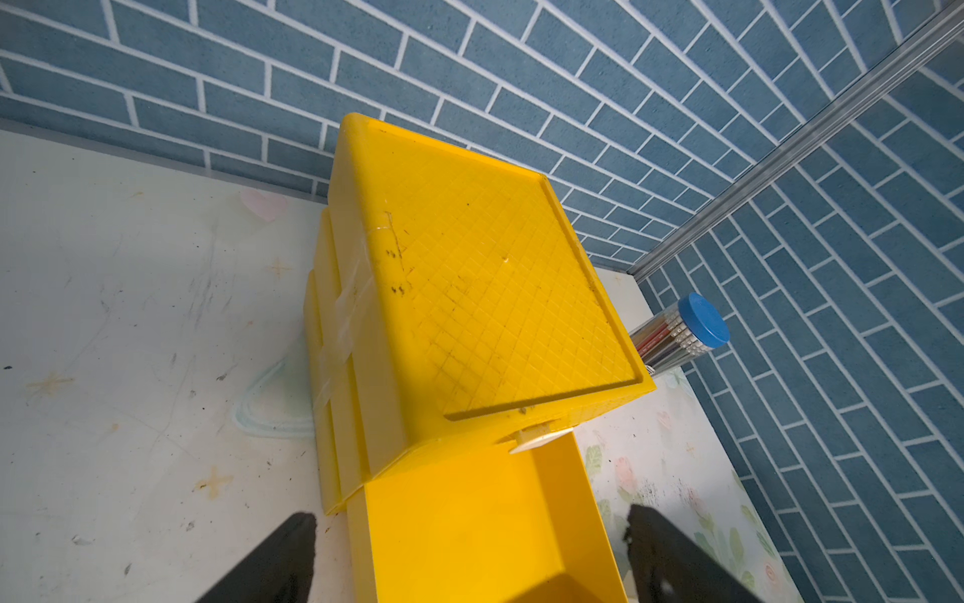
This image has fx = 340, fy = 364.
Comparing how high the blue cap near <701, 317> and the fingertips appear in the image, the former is higher.
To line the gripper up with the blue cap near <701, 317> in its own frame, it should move 27 centimetres to the right and 8 centimetres down.
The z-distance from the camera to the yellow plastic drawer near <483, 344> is 18 centimetres.
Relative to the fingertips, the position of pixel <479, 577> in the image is lower.
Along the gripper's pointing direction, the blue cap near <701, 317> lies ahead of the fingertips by 29 centimetres.
